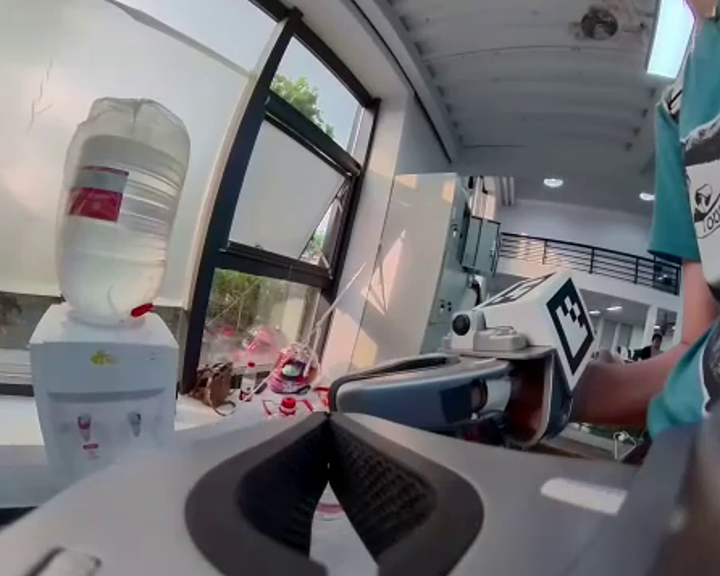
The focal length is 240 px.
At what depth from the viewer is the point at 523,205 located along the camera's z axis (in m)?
5.705

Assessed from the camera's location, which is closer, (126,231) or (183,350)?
(126,231)

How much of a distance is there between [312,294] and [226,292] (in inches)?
25.24

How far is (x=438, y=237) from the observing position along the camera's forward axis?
1388mm

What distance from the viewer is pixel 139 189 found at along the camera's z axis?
33.1 centimetres

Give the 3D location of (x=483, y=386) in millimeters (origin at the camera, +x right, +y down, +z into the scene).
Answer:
(74, 57, 132)

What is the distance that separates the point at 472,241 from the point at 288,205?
1397 mm

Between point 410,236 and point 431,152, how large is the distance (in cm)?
124.1

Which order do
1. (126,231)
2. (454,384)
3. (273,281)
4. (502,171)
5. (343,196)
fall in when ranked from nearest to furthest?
(454,384)
(126,231)
(273,281)
(343,196)
(502,171)

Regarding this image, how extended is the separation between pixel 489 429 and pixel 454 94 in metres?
2.614

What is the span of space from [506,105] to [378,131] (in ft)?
4.135

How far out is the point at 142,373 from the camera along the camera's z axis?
0.351 metres

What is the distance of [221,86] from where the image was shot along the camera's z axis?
0.860 meters

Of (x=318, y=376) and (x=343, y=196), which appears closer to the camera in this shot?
(x=318, y=376)

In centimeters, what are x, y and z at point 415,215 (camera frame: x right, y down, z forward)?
(34.7, -44.6, 147.9)

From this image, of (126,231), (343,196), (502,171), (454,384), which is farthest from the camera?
(502,171)

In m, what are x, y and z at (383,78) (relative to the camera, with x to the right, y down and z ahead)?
(0.221, -1.560, 1.520)

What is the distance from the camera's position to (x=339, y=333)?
5.379 feet

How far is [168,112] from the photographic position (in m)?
0.346

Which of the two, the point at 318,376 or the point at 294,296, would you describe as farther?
the point at 294,296

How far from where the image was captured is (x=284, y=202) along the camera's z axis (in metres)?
1.352

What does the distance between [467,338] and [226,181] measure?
3.648 ft

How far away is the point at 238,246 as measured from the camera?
3.445ft
